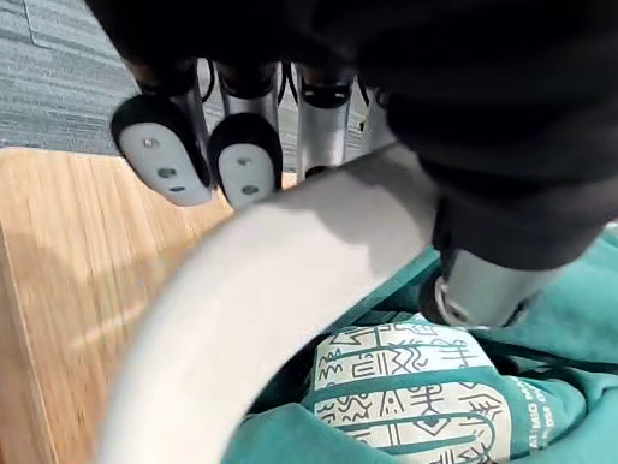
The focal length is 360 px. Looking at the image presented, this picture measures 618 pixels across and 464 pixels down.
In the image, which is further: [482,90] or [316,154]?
[316,154]

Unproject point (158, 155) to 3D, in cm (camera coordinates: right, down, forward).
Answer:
(-4.7, -2.4, 11.5)

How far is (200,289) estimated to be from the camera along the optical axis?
9.6 cm

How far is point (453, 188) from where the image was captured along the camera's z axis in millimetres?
63

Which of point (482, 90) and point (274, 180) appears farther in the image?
point (274, 180)

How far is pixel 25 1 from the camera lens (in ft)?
2.283

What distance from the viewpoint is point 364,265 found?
99 mm

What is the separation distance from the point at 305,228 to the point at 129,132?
0.058 meters

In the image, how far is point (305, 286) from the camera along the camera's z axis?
0.102m

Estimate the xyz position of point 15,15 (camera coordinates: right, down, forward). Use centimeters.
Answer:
(-54.2, -40.0, 67.4)

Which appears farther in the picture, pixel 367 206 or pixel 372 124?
pixel 372 124

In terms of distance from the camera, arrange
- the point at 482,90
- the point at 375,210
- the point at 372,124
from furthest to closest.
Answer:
the point at 372,124 → the point at 375,210 → the point at 482,90

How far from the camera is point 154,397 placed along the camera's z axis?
8.8 cm

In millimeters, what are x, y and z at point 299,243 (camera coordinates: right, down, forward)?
(-2, 3, 96)

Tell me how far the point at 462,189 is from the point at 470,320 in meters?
0.055

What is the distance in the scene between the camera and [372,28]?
44 mm

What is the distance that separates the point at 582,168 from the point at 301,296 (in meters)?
0.073

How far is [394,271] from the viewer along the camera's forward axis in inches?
3.97

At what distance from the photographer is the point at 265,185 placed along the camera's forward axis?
0.125 m

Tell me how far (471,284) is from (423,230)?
21 mm

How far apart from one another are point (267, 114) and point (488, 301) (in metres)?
0.085

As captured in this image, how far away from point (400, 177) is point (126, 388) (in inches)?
3.20

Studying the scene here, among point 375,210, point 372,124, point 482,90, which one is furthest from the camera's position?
point 372,124
